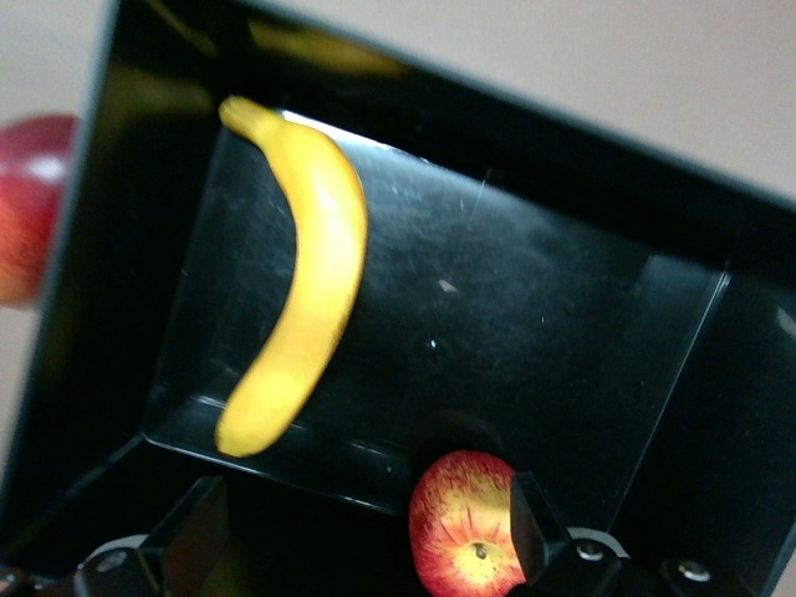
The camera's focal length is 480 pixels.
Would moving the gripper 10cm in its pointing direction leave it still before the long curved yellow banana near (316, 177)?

No

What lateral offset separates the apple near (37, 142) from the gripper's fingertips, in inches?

Should be 6.1in to the left.

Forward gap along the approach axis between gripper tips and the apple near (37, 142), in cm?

6.5cm or so.

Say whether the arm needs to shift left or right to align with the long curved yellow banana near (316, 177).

Left.

